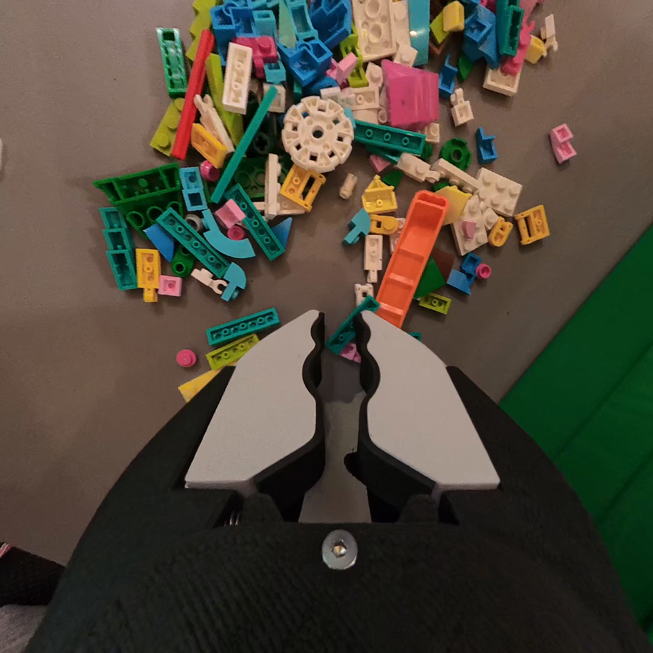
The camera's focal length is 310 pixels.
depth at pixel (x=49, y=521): 0.146 metres
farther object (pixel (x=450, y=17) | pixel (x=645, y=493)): Pixel (x=450, y=17)
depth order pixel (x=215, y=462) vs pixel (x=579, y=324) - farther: Pixel (x=579, y=324)
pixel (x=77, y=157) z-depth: 0.131 metres
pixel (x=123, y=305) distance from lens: 0.140 metres
